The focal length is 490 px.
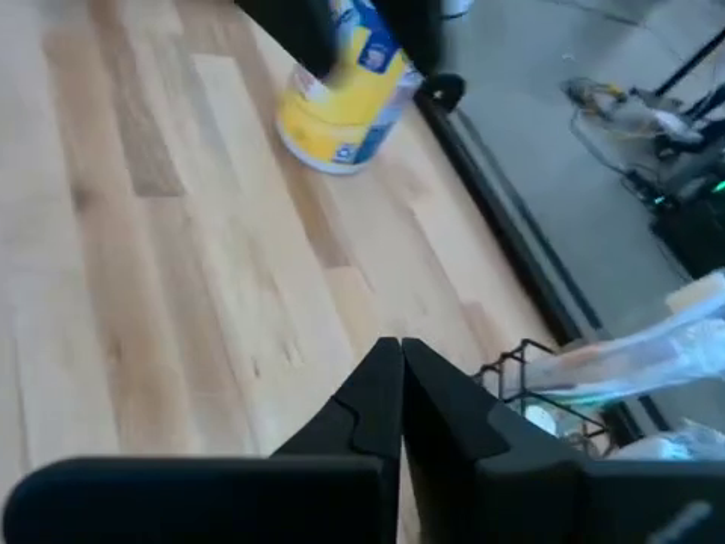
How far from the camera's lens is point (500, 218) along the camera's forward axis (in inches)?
21.54

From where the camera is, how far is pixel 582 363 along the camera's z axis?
0.297 meters

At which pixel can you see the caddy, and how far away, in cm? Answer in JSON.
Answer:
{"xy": [552, 377], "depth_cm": 30.8}

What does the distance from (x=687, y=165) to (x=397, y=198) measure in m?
2.936

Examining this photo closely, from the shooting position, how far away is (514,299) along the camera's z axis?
0.509 m

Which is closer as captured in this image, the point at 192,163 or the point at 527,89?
the point at 192,163

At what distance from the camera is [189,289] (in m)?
0.357

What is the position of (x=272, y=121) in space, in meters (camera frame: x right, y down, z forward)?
(-0.091, -0.152, 0.495)

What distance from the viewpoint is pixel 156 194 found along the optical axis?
0.388m

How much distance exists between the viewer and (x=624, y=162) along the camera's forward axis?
9.736 feet

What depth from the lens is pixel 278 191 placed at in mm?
448

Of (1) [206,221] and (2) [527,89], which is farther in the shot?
(2) [527,89]

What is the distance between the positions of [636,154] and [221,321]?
3.382m

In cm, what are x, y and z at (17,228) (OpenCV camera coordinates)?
(-23.3, -2.9, 32.5)

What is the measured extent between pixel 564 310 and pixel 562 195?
2.118 m

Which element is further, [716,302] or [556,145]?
[556,145]

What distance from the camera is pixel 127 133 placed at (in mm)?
408

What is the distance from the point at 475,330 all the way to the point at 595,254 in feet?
6.804
